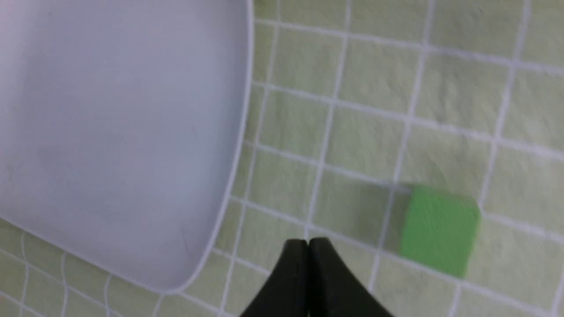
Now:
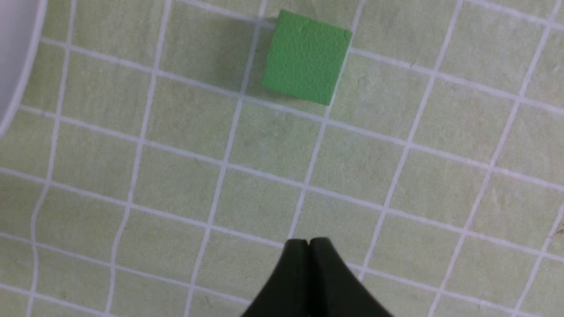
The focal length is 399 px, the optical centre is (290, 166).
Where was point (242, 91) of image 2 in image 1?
[379, 246]
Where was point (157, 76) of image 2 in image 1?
[309, 229]
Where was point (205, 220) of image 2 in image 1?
out of view
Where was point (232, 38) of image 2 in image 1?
[371, 201]
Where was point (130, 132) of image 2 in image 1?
hidden
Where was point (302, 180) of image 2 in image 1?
out of view
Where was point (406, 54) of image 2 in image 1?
[542, 222]
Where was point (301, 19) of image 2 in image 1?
[432, 200]
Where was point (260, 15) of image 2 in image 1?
[394, 180]
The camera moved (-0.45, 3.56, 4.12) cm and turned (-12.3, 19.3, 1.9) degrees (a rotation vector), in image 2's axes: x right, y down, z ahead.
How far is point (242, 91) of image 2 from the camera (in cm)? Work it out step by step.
Match in image 1: (379, 246)
Lens distortion: small
With the camera's turn undone = (379, 246) rotated by (12.3, -19.3, -1.9) degrees = (243, 157)
Shift in y = 157 - 91 = 66 px
Pixels from centre = 157 - 166 = -9 px
Depth = (focal length * move down - pixels from centre * move ahead) / shift = (399 * 3.56 - (-9) * 4.12) / 66 = (1420.44 - (-37.08)) / 66 = 1457.52 / 66 = 22.1 cm
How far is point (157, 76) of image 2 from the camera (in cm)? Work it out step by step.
Match in image 1: (309, 229)
Lens distortion: small
With the camera's turn undone = (309, 229) rotated by (12.3, -19.3, -1.9) degrees = (172, 144)
Shift in y = 144 - 76 = 68 px
Pixels from centre = 144 - 166 = -22 px
Depth = (focal length * move down - pixels from centre * move ahead) / shift = (399 * 3.56 - (-22) * 4.12) / 68 = (1420.44 - (-90.64)) / 68 = 1511.08 / 68 = 22.2 cm
